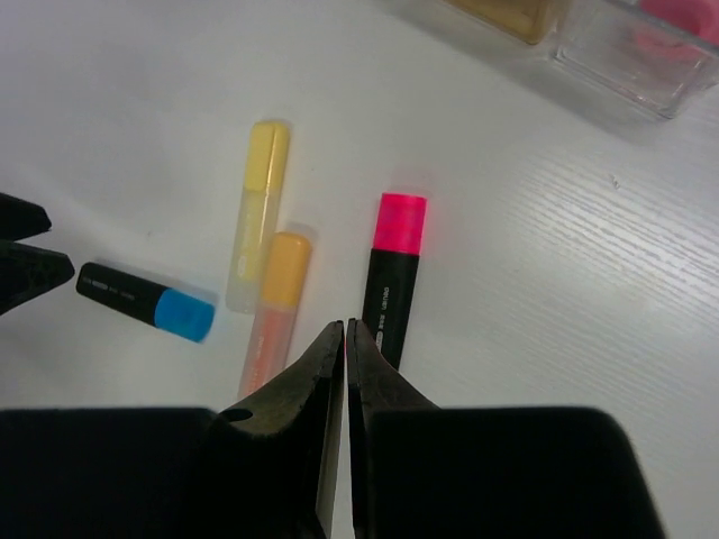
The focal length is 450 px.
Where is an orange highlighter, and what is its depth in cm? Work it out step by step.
Pixel: (290, 249)
Edge pixels: (256, 313), (293, 321)
Size in pixels = √((293 - 256)² + (321 - 313)²) = 38 px
Physical size ≈ 2.2 cm
Distance from the camera = focal length · physical size / size in pixels = 450 · 2.2 / 38 = 26.1 cm
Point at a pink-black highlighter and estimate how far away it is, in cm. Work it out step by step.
Pixel: (400, 219)
Edge pixels: (367, 276), (414, 283)
Size in pixels = √((414 - 367)² + (283 - 276)²) = 48 px
Physical size ≈ 2.6 cm
Distance from the camera = focal length · physical size / size in pixels = 450 · 2.6 / 48 = 24.4 cm
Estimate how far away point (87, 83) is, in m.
0.323
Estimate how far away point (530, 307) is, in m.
0.238
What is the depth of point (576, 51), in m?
0.236
